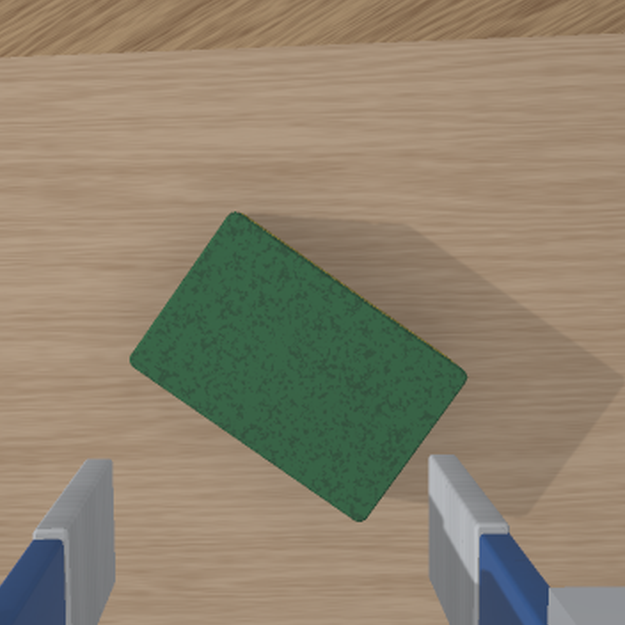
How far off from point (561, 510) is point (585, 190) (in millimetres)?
136

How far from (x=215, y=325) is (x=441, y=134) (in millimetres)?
123

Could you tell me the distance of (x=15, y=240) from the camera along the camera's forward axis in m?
0.31

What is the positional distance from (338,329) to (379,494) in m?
0.07

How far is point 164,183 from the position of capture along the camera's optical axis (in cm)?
31.1

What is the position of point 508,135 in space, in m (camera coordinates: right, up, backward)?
(0.081, 0.074, -0.314)

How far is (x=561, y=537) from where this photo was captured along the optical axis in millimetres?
336

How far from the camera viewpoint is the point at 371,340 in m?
0.29

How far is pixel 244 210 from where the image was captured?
0.31 metres

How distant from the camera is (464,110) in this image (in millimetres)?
312

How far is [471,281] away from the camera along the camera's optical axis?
0.32 m

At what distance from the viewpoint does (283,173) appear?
31.2cm

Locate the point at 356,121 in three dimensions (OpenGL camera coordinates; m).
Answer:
(0.018, 0.079, -0.311)
